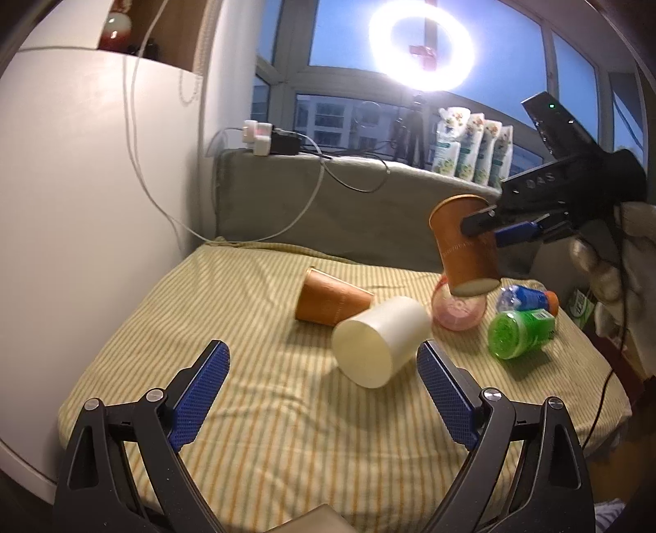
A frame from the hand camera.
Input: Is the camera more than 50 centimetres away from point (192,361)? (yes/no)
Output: no
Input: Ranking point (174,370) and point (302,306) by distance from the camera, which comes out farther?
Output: point (302,306)
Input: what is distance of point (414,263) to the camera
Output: around 52.6 centimetres
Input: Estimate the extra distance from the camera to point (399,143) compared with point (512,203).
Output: around 40.0 centimetres
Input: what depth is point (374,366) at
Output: around 21.4 centimetres
